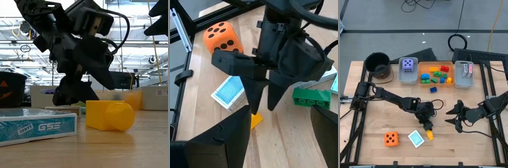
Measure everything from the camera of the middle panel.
Looking down the gripper's axis, the fingertips are behind the green brick at (311, 97) by 13.8 cm.
The left/right displacement of the green brick at (311, 97) relative to the tool tip is 6.7 cm to the right.
